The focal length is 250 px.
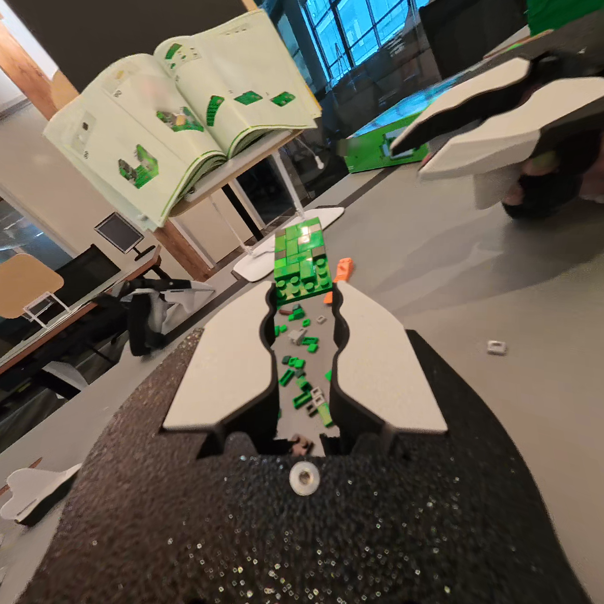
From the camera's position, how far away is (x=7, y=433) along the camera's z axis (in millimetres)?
2798

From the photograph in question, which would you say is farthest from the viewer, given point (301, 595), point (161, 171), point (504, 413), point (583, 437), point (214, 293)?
point (214, 293)

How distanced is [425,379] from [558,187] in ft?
0.60

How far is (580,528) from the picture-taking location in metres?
0.09

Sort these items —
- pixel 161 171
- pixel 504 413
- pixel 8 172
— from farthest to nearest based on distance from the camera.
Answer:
pixel 8 172, pixel 161 171, pixel 504 413

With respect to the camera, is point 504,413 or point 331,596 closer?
point 331,596

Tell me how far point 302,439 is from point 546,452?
125 millimetres

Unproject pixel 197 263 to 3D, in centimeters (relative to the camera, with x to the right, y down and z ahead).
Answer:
(-98.9, -36.5, 240.2)

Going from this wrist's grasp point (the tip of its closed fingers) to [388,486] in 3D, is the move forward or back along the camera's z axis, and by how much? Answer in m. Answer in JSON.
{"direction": "back", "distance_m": 0.095}

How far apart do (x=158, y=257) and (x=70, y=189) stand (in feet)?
7.00

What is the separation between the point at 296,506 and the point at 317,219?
0.488 feet

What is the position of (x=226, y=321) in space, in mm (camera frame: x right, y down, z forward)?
(-29, 8, 97)

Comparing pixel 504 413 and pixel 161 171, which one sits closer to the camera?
pixel 504 413

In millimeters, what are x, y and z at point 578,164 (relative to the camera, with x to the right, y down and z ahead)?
(160, -80, 147)

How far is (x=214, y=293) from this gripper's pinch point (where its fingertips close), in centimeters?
39.8

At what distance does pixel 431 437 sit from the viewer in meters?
0.06

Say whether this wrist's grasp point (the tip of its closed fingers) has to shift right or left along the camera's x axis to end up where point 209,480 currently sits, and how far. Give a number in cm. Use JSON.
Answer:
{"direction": "left", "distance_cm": 1.9}

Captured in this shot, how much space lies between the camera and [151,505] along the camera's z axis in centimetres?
4.6

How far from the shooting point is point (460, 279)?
0.693 feet

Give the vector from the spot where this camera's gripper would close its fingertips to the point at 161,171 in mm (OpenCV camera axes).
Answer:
(-193, -170, 203)

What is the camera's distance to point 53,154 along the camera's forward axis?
2.72 m

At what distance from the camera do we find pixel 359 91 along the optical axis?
142.46 inches

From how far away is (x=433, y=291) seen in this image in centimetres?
21.5

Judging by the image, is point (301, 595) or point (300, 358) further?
point (300, 358)

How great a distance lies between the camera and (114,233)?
93.56 inches

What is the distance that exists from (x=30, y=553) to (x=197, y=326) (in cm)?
29.1

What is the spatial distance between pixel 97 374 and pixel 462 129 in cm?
356.7
